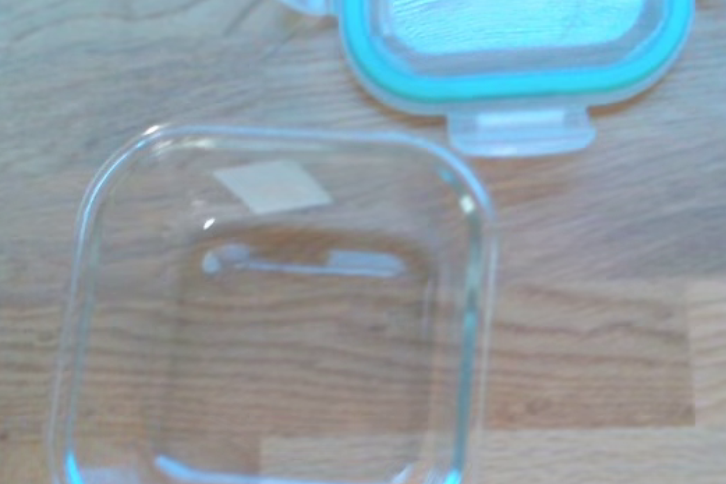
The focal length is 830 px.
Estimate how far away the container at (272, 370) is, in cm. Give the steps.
Real span ≈ 15.5 cm
Edge pixels: (62, 327), (485, 368)
Apparent span = √((485 − 62)² + (368 − 327)²) = 425 px
Distance from the camera = focal length × real span ÷ apparent span = 830 × 15.5 ÷ 425 = 30.3 cm
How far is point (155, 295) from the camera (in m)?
0.31
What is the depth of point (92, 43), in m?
0.33
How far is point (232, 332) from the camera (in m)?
0.30
